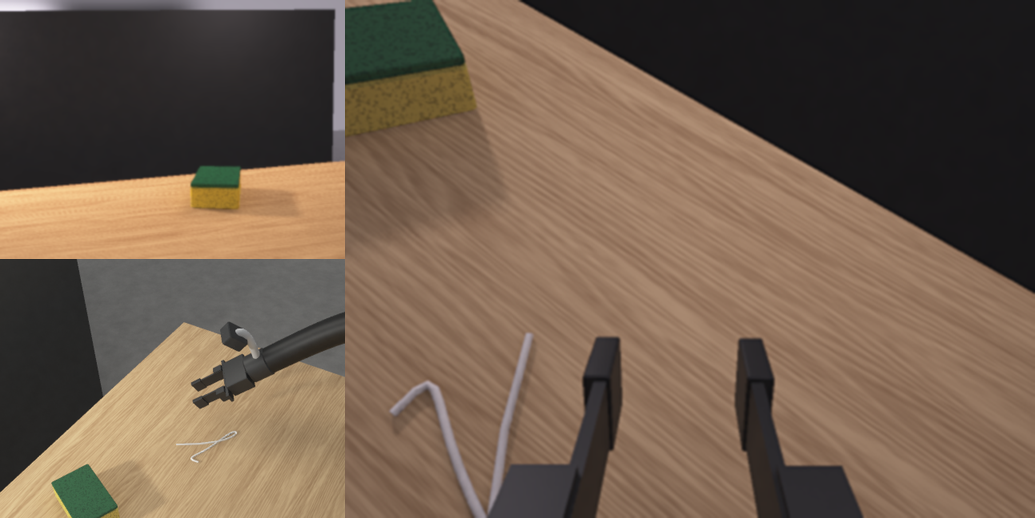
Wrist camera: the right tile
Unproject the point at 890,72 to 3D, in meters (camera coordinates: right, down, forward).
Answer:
(0.257, -0.239, 0.596)

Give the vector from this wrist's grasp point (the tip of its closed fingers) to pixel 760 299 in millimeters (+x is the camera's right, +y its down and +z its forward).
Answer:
(42, -13, 105)

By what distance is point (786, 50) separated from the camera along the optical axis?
660 millimetres

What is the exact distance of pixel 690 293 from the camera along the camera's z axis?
24.8 centimetres

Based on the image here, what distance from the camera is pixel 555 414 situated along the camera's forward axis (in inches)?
7.92

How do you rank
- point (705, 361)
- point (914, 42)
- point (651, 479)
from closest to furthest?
point (651, 479), point (705, 361), point (914, 42)

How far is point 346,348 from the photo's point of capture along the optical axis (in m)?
0.20

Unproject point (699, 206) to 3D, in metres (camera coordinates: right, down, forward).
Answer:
(0.006, -0.032, 0.286)

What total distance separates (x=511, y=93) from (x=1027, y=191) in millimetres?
611

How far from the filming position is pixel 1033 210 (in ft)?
1.96

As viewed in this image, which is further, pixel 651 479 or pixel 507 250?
pixel 507 250

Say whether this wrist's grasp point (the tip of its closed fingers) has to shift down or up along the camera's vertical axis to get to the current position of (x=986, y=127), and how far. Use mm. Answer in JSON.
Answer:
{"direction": "up", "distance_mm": 197}

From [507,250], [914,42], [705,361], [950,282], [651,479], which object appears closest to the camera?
[651,479]

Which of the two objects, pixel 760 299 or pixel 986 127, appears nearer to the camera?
pixel 760 299

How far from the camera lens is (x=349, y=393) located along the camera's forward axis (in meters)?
0.19

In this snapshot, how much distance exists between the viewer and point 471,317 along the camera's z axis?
0.727 ft

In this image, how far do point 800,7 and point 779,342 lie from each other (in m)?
0.54

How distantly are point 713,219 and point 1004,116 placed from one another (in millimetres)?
472

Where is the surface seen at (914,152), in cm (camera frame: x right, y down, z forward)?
(31.0, -14.6, 64.2)

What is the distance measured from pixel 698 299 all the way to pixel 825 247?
0.295ft

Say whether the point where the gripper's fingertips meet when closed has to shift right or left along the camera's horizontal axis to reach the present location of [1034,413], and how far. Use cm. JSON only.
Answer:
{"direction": "right", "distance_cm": 17.9}

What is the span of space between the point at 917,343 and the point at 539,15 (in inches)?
14.77

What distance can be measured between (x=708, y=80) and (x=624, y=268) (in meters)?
0.60

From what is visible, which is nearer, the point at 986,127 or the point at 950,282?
the point at 950,282

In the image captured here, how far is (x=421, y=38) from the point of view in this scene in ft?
0.92

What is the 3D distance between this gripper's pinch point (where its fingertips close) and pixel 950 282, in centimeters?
20.9

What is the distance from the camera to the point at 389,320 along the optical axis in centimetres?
21.5
